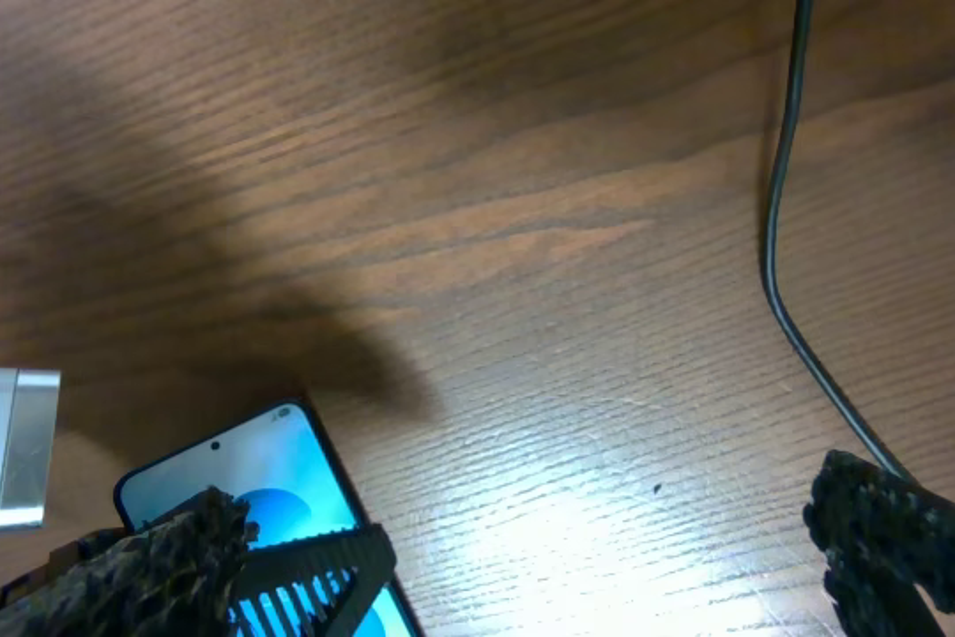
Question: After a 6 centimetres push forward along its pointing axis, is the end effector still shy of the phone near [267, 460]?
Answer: yep

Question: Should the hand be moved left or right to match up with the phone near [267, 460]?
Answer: left

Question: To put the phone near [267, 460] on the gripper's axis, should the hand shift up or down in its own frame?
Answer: down

